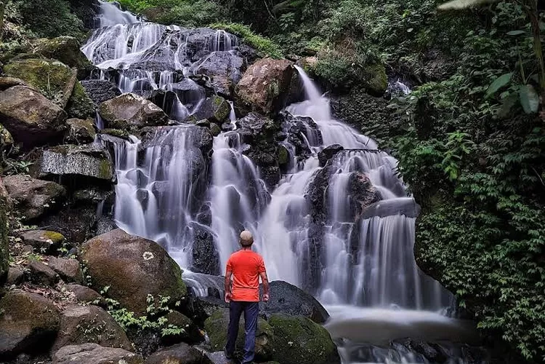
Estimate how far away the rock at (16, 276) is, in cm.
532.8
